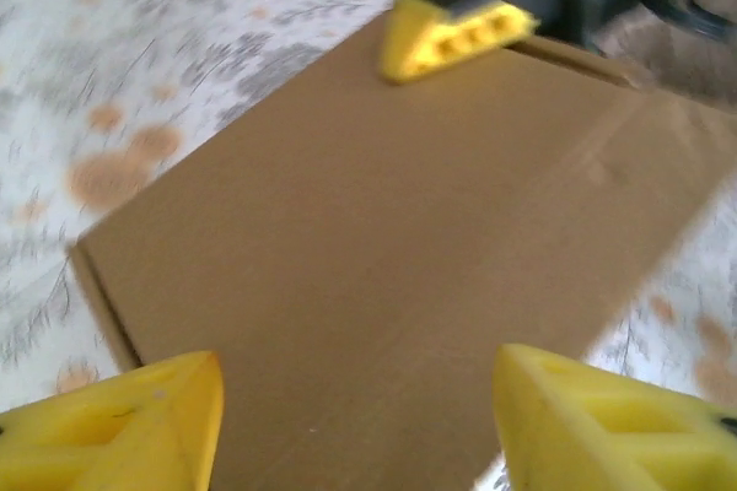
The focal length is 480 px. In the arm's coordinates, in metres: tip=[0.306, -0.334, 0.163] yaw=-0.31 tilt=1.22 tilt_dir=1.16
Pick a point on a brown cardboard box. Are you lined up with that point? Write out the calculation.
Brown cardboard box: at (372, 232)
Where the gripper would land, going straight down: (311, 441)
Error right in the picture ≈ 0.016 m
Error up in the picture ≈ 0.065 m
Picture right, in the arm's axes = (cos(yaw), sin(yaw)) = (cos(-0.31), sin(-0.31)) = (0.952, -0.305)
Picture up, in the arm's axes = (-sin(yaw), cos(yaw)) = (0.305, 0.952)
Move = error right * picture right + error up * picture up = 0.016 * (0.952, -0.305) + 0.065 * (0.305, 0.952) = (0.035, 0.057) m
New position = tip + move = (0.306, -0.334) + (0.035, 0.057) = (0.341, -0.277) m
Length of the move = sqrt(0.035^2 + 0.057^2) = 0.067 m
Lined up (within 0.02 m)? 0.067 >= 0.02, so no
